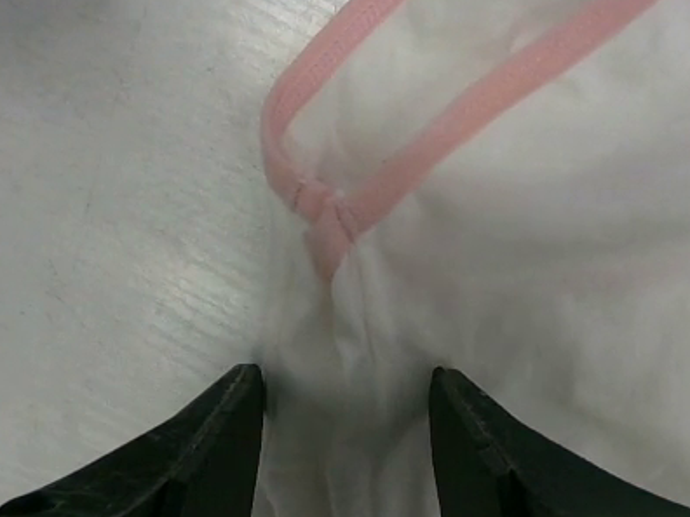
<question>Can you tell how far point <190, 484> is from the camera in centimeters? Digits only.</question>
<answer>8.3</answer>
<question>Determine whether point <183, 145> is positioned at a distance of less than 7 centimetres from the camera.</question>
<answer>No.</answer>
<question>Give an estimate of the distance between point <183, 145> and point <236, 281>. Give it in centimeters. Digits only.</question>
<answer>3.1</answer>
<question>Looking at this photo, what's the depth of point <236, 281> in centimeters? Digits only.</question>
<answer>15.0</answer>
